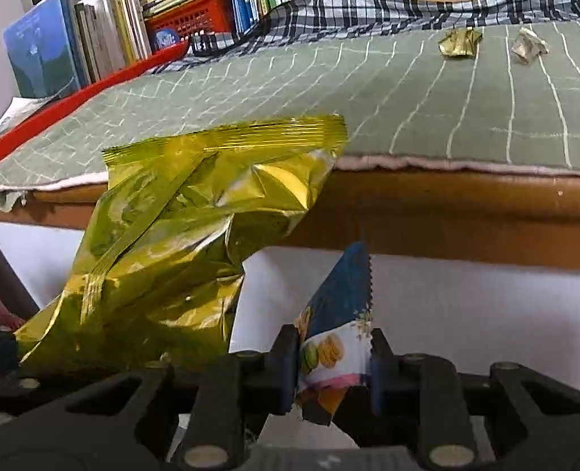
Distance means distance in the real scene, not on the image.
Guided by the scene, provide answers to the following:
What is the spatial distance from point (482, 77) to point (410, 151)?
14.0 centimetres

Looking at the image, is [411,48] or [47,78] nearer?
[411,48]

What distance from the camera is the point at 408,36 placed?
0.443 meters

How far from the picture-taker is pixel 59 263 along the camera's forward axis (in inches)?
23.44

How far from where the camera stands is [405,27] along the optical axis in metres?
0.564

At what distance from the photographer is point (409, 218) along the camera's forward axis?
22.9 centimetres

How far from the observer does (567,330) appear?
0.838ft

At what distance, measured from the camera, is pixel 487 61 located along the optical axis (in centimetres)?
31.6

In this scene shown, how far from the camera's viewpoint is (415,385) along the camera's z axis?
0.084 metres

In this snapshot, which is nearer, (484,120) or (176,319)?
(176,319)

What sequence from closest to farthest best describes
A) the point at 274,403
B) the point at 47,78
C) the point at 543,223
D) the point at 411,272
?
the point at 274,403 < the point at 543,223 < the point at 411,272 < the point at 47,78

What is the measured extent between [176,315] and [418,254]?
0.536 ft

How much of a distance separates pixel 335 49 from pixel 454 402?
0.454m

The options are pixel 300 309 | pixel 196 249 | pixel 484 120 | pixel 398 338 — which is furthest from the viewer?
pixel 300 309

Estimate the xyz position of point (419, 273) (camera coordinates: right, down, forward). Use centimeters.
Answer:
(9.2, 2.7, 28.9)

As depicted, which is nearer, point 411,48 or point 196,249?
point 196,249

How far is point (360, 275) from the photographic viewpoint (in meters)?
0.127

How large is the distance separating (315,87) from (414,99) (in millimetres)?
117

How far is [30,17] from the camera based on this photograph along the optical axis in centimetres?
64.6

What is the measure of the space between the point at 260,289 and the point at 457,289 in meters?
0.178

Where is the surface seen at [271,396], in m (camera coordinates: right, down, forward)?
(-0.005, 0.036, 0.089)

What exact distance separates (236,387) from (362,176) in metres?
0.160

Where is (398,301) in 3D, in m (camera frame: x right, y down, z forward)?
(0.083, 0.051, 0.315)
